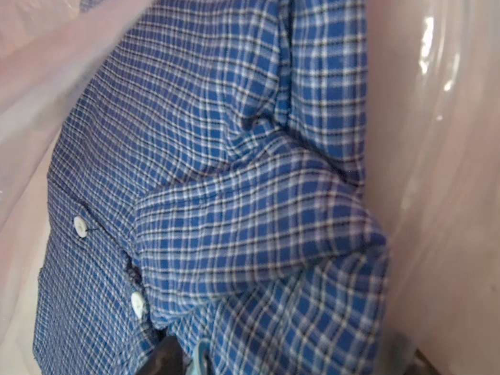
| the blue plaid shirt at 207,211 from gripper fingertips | 2.2 inches |
